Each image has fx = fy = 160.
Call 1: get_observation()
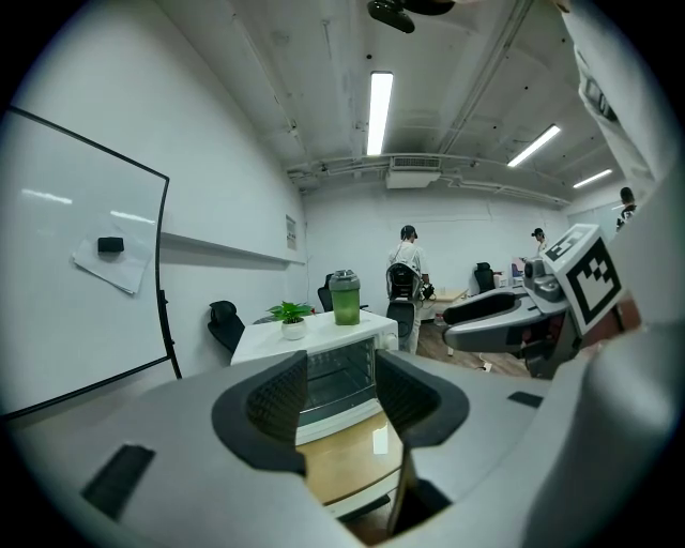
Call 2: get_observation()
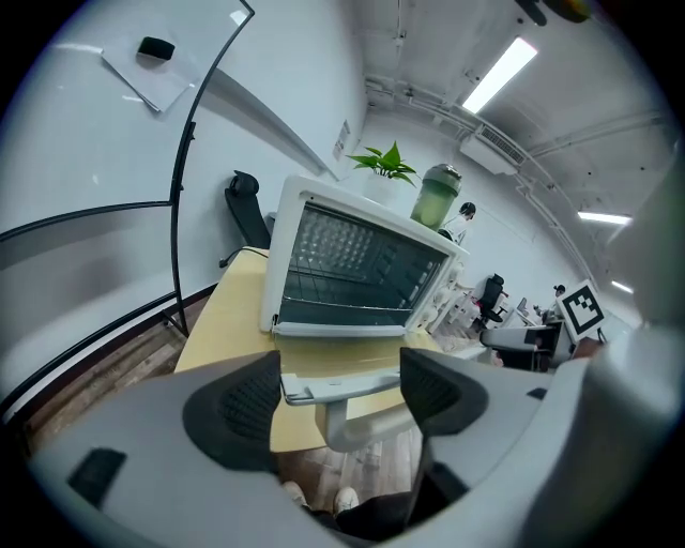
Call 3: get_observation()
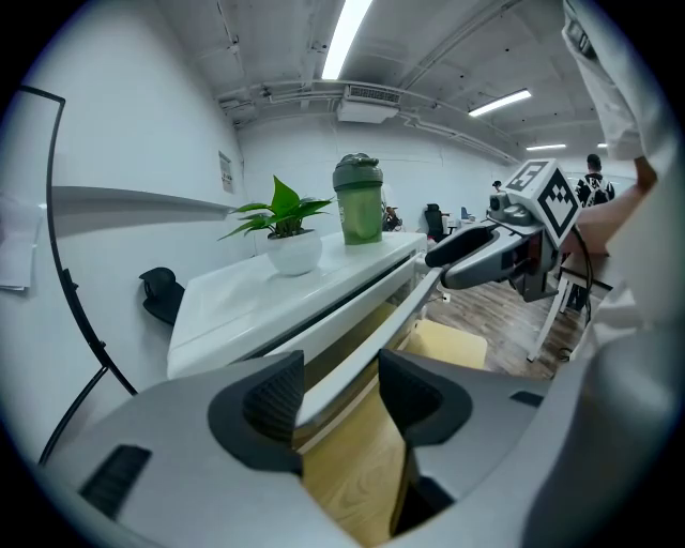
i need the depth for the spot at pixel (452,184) Its depth is about 341 cm.
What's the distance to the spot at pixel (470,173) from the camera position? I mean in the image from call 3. About 343 cm.
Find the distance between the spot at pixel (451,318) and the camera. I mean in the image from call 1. Maybe 19 cm.
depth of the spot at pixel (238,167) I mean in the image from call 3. The spot at pixel (238,167) sits about 222 cm away.
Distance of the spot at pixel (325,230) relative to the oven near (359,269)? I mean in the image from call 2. That's roughly 18 cm.
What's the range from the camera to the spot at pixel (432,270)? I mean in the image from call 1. I'd say 313 cm.
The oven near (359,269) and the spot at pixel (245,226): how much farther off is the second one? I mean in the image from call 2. Roughly 42 cm farther from the camera.
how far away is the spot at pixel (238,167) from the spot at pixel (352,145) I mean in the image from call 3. It comes to 218 cm.
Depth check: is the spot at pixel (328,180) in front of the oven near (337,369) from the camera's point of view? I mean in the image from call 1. nope
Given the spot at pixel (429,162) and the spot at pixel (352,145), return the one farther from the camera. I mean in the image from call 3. The more distant is the spot at pixel (429,162).
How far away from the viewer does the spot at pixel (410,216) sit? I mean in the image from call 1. About 324 cm from the camera.
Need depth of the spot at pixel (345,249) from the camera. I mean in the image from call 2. I'd estimate 51 cm.
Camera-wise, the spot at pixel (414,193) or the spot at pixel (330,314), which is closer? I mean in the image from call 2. Looks like the spot at pixel (330,314).
